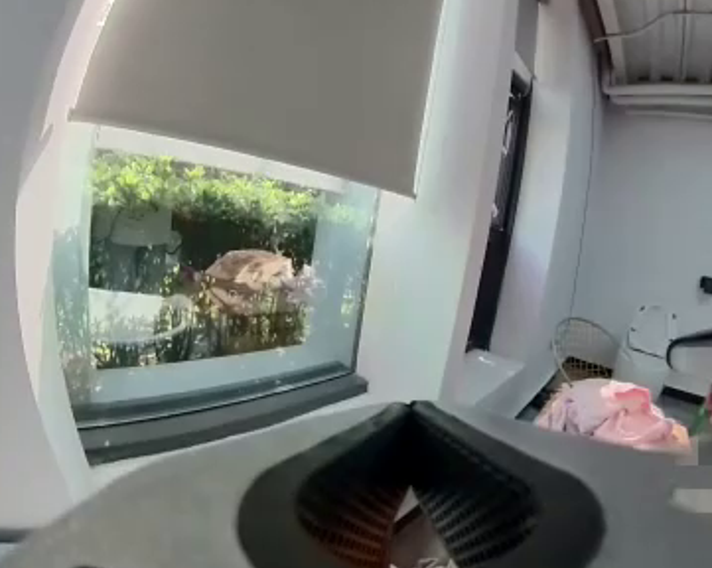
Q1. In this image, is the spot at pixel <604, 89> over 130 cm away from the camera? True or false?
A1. True.

